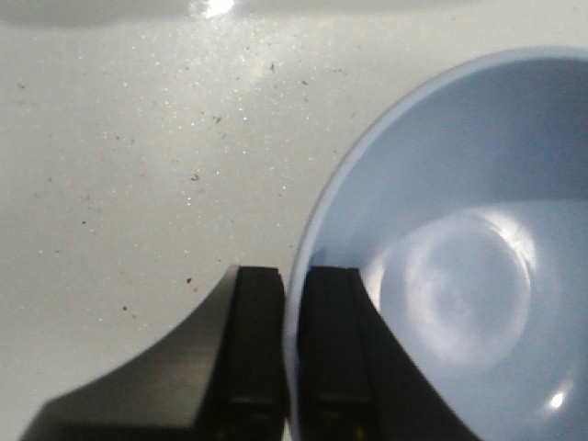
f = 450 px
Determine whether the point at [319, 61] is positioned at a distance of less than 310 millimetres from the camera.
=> Yes.
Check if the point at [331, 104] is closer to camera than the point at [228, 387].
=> No.
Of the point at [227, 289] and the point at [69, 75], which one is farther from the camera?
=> point at [69, 75]
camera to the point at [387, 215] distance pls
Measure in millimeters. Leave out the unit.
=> 150
